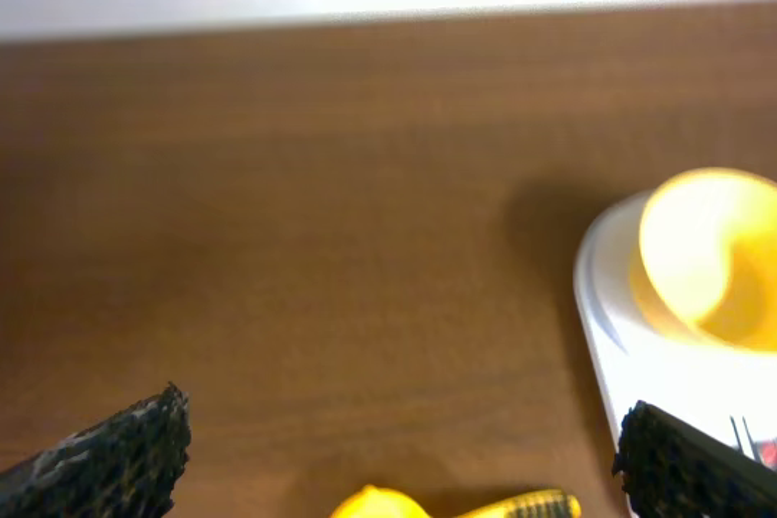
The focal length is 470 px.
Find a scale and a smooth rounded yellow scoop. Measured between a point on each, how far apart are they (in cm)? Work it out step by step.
Scale: pixel (761, 400), depth: about 29.4 cm
Smooth rounded yellow scoop: pixel (743, 274), depth: about 31.5 cm
Offset in the image plane: about 8.0 cm
Depth offset = 31.5 - 29.4 = 2.1 cm
Distance = sqrt(offset in the image plane^2 + depth offset^2) = sqrt(8.0^2 + 2.1^2) = 8.3 cm
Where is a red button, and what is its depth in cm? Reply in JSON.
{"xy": [767, 451], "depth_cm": 28.4}
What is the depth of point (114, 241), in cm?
36.8
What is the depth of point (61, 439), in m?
0.302
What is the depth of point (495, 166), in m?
0.404
